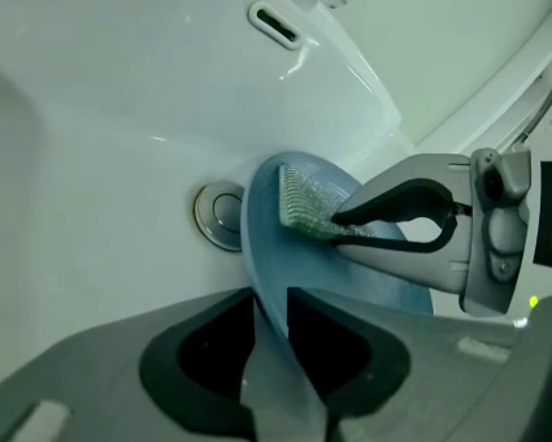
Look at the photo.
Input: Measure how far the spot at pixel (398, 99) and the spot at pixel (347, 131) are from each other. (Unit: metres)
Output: 0.313 m.
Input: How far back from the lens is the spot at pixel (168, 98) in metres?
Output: 0.107 m.
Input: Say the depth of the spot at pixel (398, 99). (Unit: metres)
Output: 0.390 m.
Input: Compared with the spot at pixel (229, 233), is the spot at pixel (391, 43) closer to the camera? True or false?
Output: False.
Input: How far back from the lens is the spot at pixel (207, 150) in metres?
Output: 0.151 m.
